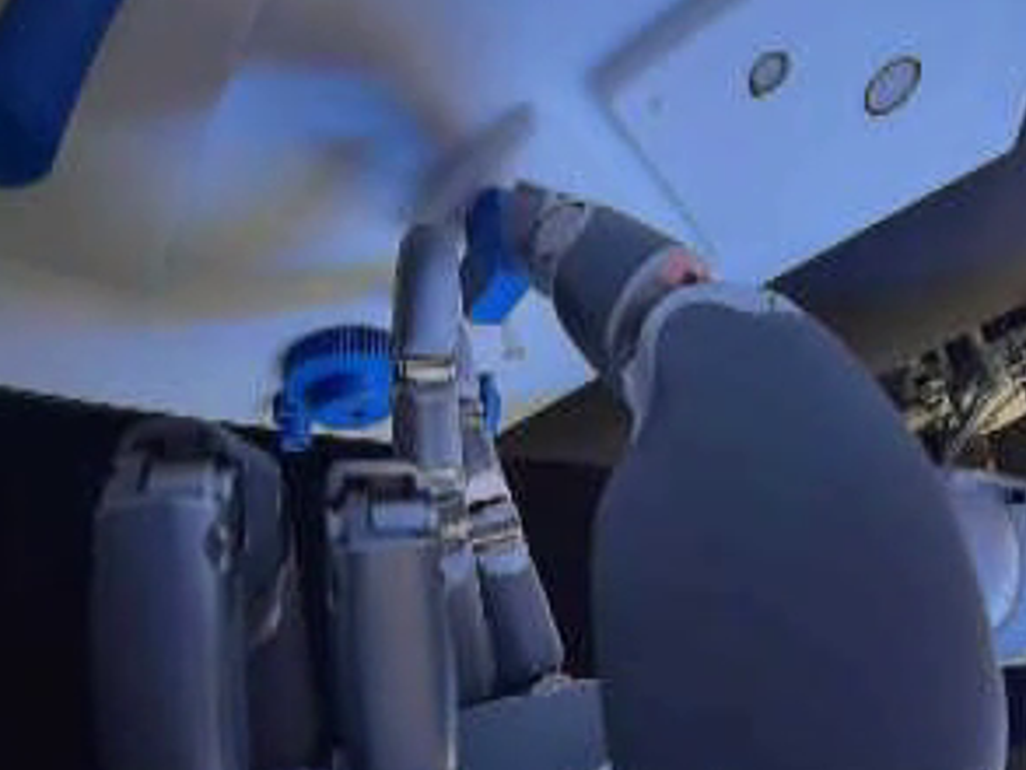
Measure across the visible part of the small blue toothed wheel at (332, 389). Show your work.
True span ≈ 3.9 cm
Edge pixels: (332, 327), (332, 425)
Span in pixels = 425 − 327 = 98 px
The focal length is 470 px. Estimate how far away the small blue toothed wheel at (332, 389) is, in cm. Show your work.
Depth = focal length × true span ÷ span in pixels = 470 × 3.9 ÷ 98 = 18.7 cm
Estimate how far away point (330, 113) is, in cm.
9.8
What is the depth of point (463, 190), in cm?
13.2
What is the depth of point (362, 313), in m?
0.170
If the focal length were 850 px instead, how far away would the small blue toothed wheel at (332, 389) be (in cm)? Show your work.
Depth = focal length × true span ÷ span in pixels = 850 × 3.9 ÷ 98 = 33.8 cm
